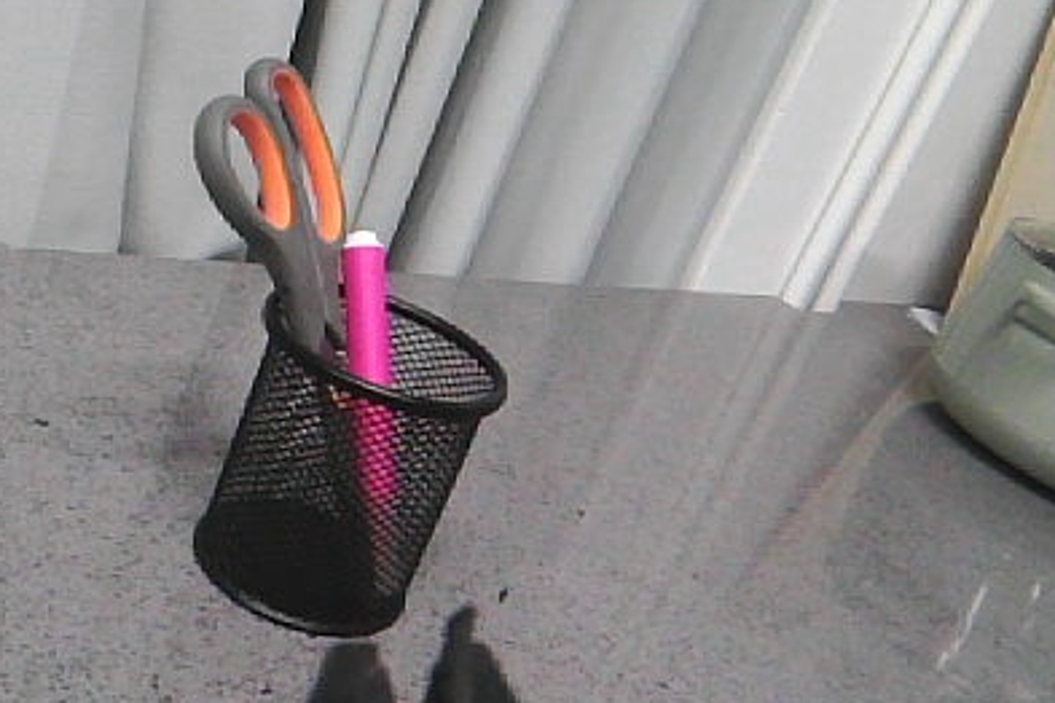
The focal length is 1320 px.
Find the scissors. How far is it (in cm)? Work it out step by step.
Pixel: (291, 221)
Endpoints: (240, 98), (342, 337)
Span in pixels = sqrt((342 - 240)^2 + (337 - 98)^2) = 260 px
True span ≈ 8.6 cm
Depth = focal length * true span / span in pixels = 1320 * 8.6 / 260 = 43.7 cm
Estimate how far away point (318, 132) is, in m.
0.444
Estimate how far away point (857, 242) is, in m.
1.101
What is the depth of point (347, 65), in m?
0.728
